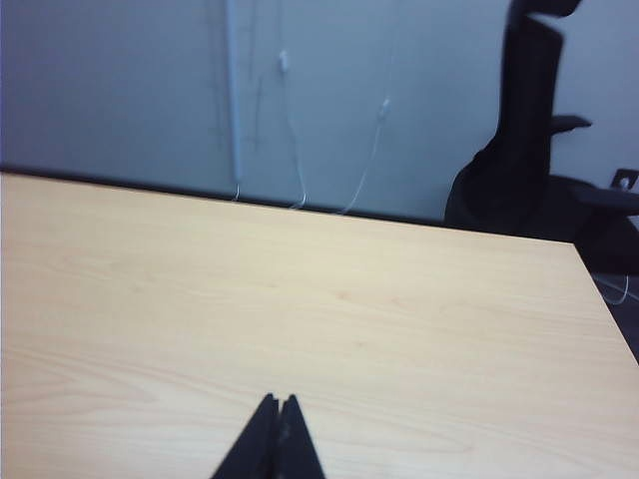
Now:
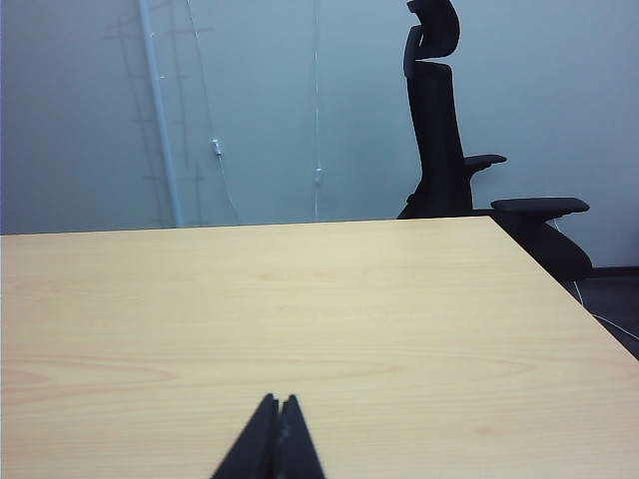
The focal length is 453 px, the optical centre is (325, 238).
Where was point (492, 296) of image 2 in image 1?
[568, 367]
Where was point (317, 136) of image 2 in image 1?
[390, 65]
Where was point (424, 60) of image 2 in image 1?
[535, 17]
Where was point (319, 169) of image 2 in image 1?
[385, 102]
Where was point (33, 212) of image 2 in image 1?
[95, 101]
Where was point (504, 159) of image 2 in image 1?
[590, 124]
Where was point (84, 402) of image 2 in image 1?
[186, 432]
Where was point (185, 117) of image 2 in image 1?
[255, 24]
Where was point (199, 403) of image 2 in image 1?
hidden
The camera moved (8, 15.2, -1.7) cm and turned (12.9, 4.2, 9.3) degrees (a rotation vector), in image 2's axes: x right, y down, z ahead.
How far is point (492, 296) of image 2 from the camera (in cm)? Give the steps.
In image 1: (568, 367)
Lens distortion: small
Corrected for the turn = (568, 367) rotated by (-12.9, -4.2, -9.3) degrees = (571, 437)
Parallax in y = 437 - 296 = 141 px
Pixels from centre = 437 - 238 = 199 px
Depth = (focal length * move down - pixels from centre * move ahead) / parallax = (453 * 15.2 - 199 * (-1.7)) / 141 = (6885.6 - (-338.3)) / 141 = 7223.9 / 141 = 51.2 cm
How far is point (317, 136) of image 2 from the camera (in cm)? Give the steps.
In image 1: (390, 65)
Lens distortion: small
Corrected for the turn = (390, 65) rotated by (-12.9, -4.2, -9.3) degrees = (335, 170)
Parallax in y = 170 - 136 = 34 px
Pixels from centre = 170 - 238 = -68 px
Depth = (focal length * move down - pixels from centre * move ahead) / parallax = (453 * 15.2 - (-68) * (-1.7)) / 34 = (6885.6 - 115.6) / 34 = 6770 / 34 = 199.1 cm
